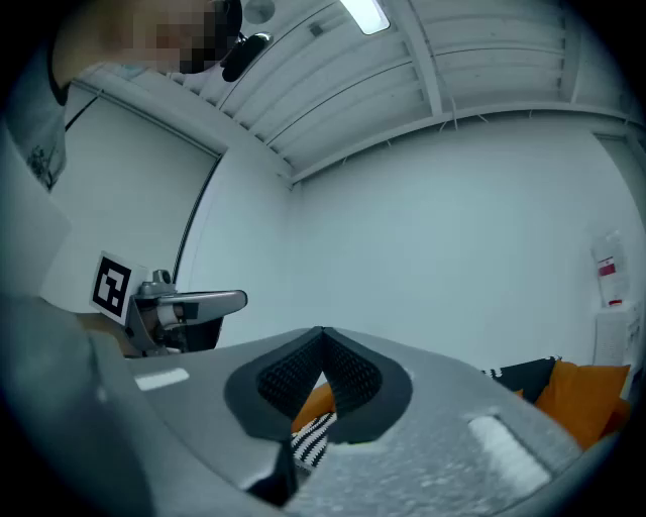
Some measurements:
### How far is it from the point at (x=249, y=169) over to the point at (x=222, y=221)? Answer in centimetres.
That's roughly 74 centimetres.

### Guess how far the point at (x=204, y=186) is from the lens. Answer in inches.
Approximately 49 inches.

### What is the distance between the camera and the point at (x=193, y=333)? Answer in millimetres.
Roughly 154 millimetres.

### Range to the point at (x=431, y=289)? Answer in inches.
About 35 inches from the camera.

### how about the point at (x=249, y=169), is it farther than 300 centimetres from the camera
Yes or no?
no

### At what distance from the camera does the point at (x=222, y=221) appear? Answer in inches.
That's 49 inches.

